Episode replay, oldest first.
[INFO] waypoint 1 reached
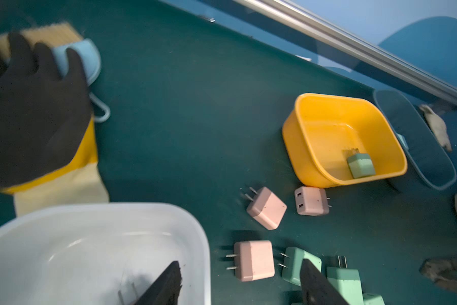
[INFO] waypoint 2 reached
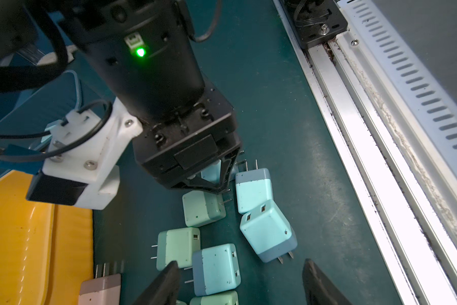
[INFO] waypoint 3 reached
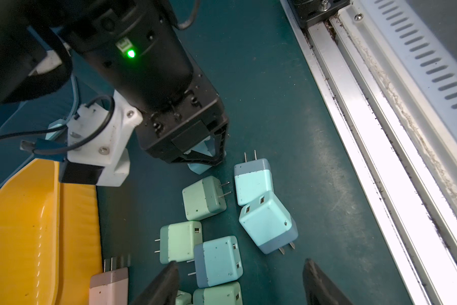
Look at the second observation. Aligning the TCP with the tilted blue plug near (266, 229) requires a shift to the right.
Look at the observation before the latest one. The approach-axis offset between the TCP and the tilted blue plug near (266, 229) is 2.1 in.
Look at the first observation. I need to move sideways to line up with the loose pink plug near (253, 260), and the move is 0.6 in right.
